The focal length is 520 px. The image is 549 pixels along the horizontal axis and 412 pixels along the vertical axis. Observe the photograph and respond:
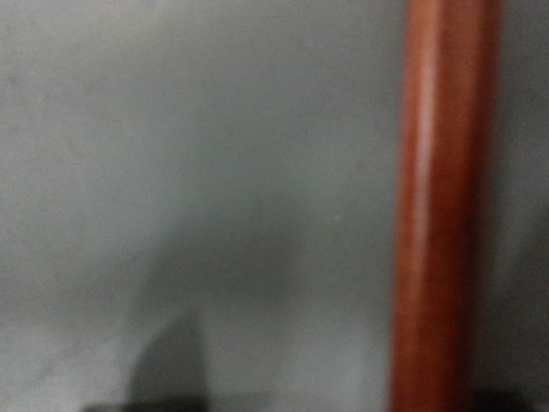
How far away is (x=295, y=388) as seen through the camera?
6.7 cm

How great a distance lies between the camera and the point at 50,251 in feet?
0.22

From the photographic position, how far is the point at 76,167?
6.6cm

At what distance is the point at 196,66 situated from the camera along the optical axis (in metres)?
0.06

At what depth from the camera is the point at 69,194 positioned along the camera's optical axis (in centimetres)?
6.6

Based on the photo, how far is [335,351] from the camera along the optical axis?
2.62 inches

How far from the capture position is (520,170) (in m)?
0.06

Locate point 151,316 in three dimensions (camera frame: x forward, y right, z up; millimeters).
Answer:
(67, -17, -14)

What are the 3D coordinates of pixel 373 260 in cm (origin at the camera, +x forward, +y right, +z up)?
(6.5, 1.1, -0.7)

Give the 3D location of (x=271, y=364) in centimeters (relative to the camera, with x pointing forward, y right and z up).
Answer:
(6.7, -0.1, -2.0)

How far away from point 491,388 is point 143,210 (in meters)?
0.05

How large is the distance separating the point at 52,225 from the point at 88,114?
1.5 cm

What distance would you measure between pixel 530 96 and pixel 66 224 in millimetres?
58

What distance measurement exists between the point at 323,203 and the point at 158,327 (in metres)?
0.03

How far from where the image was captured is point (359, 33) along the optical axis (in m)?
0.06

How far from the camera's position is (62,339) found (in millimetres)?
68

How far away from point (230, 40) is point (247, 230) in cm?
2.3
